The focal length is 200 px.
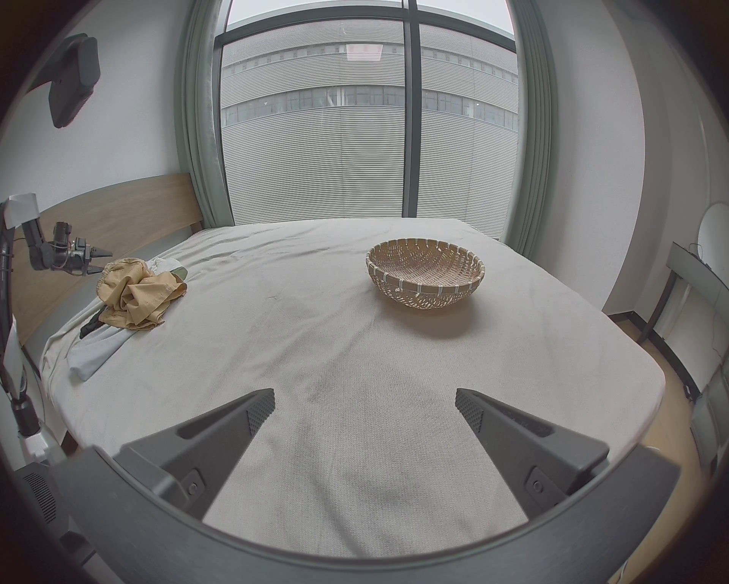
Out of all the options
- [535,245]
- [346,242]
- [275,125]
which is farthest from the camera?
[535,245]

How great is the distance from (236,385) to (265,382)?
0.050 m

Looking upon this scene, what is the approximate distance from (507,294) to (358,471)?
1.666 ft

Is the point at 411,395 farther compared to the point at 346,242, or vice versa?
the point at 346,242

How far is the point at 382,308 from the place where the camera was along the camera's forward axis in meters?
0.404

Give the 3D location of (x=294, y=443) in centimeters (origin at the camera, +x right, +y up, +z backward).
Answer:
(-7.9, -17.2, -18.5)

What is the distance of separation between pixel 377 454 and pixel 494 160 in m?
1.782

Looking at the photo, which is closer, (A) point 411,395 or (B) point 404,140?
(A) point 411,395

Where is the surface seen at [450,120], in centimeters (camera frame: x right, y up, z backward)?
(59.3, 117.8, -101.2)

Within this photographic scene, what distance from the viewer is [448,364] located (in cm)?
27.9

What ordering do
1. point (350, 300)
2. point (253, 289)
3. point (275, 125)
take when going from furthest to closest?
1. point (275, 125)
2. point (253, 289)
3. point (350, 300)

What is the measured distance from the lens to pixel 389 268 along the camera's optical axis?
1.733ft

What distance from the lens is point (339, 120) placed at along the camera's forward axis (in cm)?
110.3

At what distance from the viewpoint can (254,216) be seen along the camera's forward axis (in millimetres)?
1414

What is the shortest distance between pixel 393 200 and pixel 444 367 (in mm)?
1411

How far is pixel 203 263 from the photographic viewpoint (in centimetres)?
66.4

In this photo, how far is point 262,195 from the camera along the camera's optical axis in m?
1.342

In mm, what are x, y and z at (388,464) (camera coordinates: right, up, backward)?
(26, -180, -165)

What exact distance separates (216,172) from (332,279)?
4.536ft

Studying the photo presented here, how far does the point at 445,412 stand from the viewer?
0.695ft

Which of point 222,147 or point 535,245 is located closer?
point 222,147

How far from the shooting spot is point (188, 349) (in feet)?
0.994

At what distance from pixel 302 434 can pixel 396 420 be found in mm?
113
